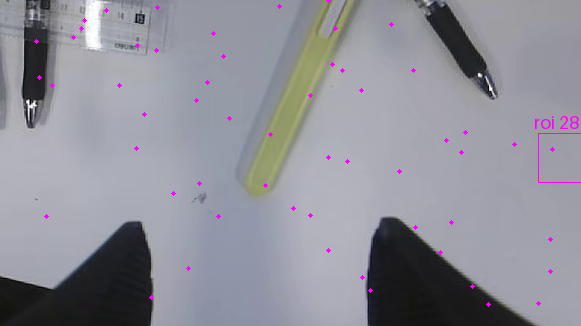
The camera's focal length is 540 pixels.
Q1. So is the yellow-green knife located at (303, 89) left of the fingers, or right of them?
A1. Confirmed: right.

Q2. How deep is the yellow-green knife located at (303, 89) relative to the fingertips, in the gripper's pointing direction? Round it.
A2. Still 16 cm.

